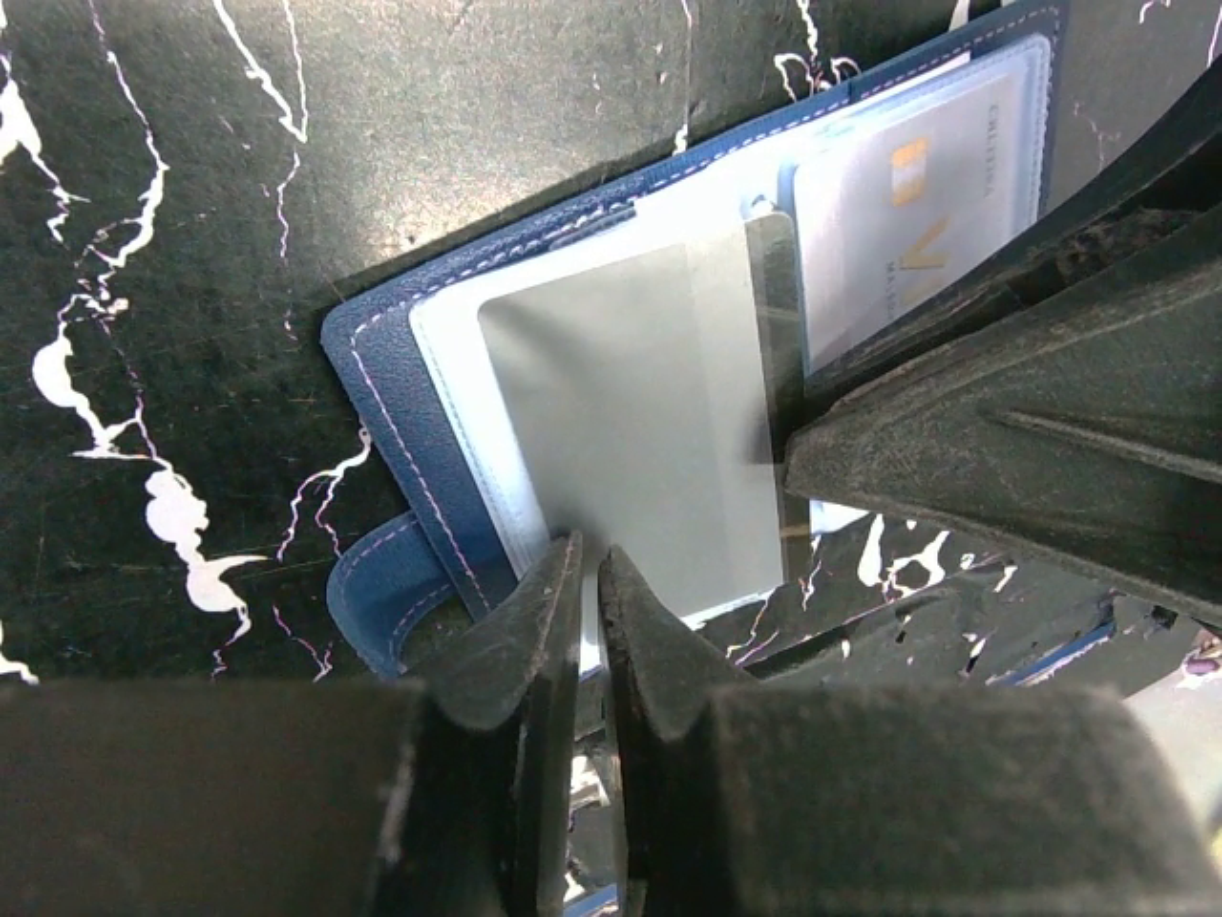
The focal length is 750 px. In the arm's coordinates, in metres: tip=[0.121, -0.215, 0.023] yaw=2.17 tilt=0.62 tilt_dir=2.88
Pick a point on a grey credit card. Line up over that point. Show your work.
Grey credit card: at (646, 371)
Where the gripper would land: (566, 534)
Offset right in the image: about 0.013 m
Offset up in the image: about 0.036 m
Image right, in the arm's axes = (cos(yaw), sin(yaw)) = (cos(2.17), sin(2.17)) = (-0.564, 0.826)
Image up, in the arm's axes = (-sin(yaw), cos(yaw)) = (-0.826, -0.564)
Move = offset right * image right + offset up * image up = 0.013 * (-0.564, 0.826) + 0.036 * (-0.826, -0.564) = (-0.037, -0.010) m
Target = tip + move = (0.121, -0.215) + (-0.037, -0.010) = (0.084, -0.225) m
Length of the move = sqrt((-0.037)^2 + (-0.010)^2) = 0.038 m
Lined up to begin with (within 0.02 m)? 0.038 >= 0.02, so no
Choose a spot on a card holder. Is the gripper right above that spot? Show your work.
Card holder: at (434, 352)
Where the gripper would land: (566, 534)
Offset right in the image: about -0.026 m
Offset up in the image: about 0.046 m
Image right, in the arm's axes = (cos(yaw), sin(yaw)) = (cos(2.17), sin(2.17)) = (-0.564, 0.826)
Image up, in the arm's axes = (-sin(yaw), cos(yaw)) = (-0.826, -0.564)
Move = offset right * image right + offset up * image up = -0.026 * (-0.564, 0.826) + 0.046 * (-0.826, -0.564) = (-0.023, -0.047) m
Target = tip + move = (0.121, -0.215) + (-0.023, -0.047) = (0.098, -0.262) m
Length of the move = sqrt((-0.023)^2 + (-0.047)^2) = 0.052 m
Lined up (within 0.02 m)? 0.052 >= 0.02, so no
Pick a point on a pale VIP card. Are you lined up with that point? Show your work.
Pale VIP card: at (913, 190)
Where the gripper would land: (566, 534)
Offset right in the image: about 0.073 m
Offset up in the image: about 0.065 m
Image right, in the arm's axes = (cos(yaw), sin(yaw)) = (cos(2.17), sin(2.17)) = (-0.564, 0.826)
Image up, in the arm's axes = (-sin(yaw), cos(yaw)) = (-0.826, -0.564)
Move = offset right * image right + offset up * image up = 0.073 * (-0.564, 0.826) + 0.065 * (-0.826, -0.564) = (-0.095, 0.024) m
Target = tip + move = (0.121, -0.215) + (-0.095, 0.024) = (0.026, -0.191) m
Length of the move = sqrt((-0.095)^2 + 0.024^2) = 0.098 m
Lined up (within 0.02 m)? 0.098 >= 0.02, so no
